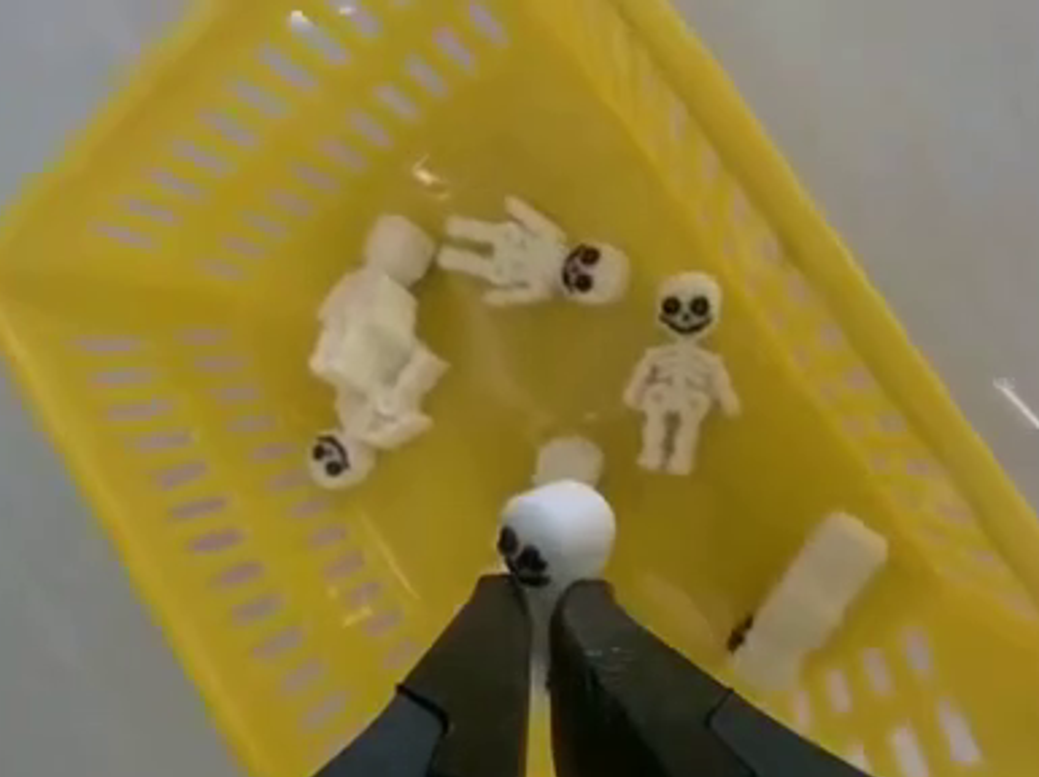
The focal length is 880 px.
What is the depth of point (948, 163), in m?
0.143
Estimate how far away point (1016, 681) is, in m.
0.114
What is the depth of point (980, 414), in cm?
14.6
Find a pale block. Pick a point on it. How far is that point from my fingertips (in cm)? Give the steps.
Where the fingertips would meet: pixel (557, 631), depth ≈ 10.9 cm
Pale block: pixel (805, 586), depth ≈ 14.5 cm
Ahead = object depth - fingertip depth = 14.5 - 10.9 = 3.6 cm
Right of the fingertips ≈ 4.5 cm
Down from the fingertips ≈ -0.1 cm
Total distance = √(ahead² + right² + down²) = √(3.6² + 4.5² + (-0.1)²) = 5.8 cm
